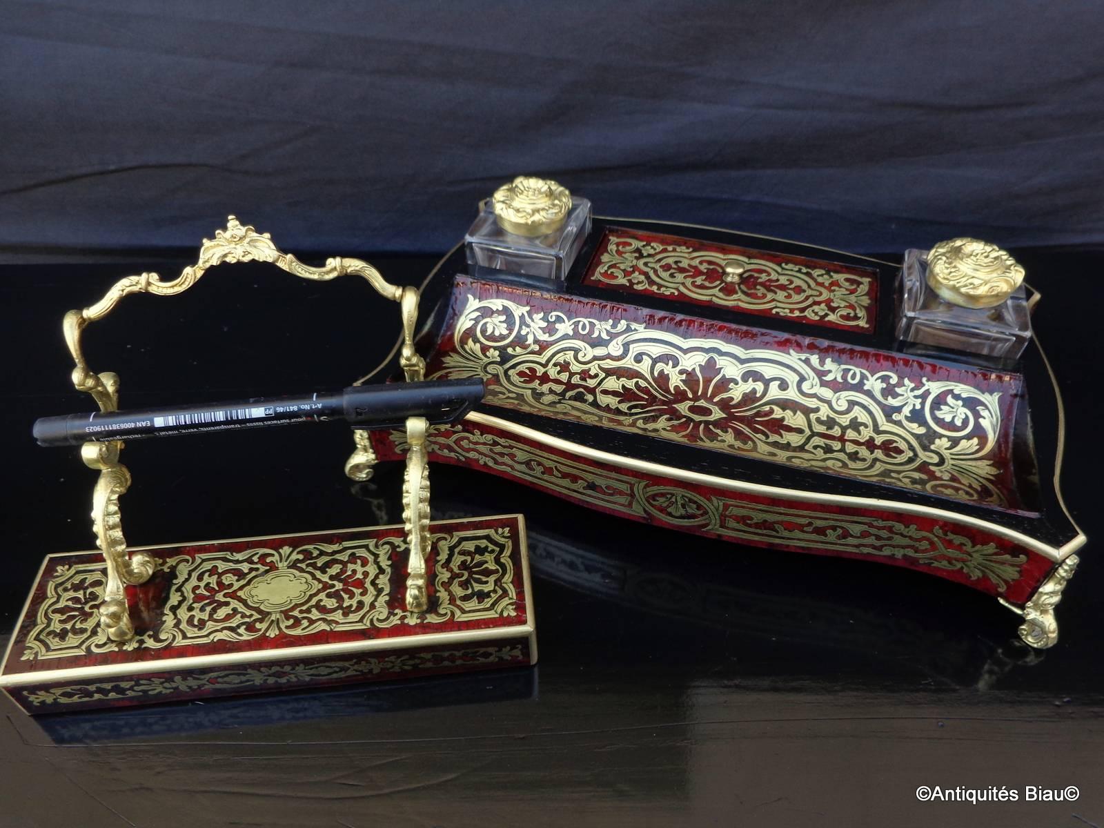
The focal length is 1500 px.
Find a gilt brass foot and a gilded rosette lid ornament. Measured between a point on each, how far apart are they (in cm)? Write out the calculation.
Gilt brass foot: at (1045, 607), depth ≈ 52.0 cm
Gilded rosette lid ornament: at (973, 273), depth ≈ 55.4 cm
Gap in the image plane ≈ 12.1 cm
Depth gap = 55.4 − 52.0 = 3.4 cm
Distance = √(gap in the image plane² + depth gap²) = √(12.1² + 3.4²) = 12.6 cm
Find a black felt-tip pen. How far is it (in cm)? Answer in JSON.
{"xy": [275, 413], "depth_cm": 49.2}
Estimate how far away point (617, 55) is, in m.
0.65
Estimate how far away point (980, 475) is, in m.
0.55
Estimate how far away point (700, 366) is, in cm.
58.7
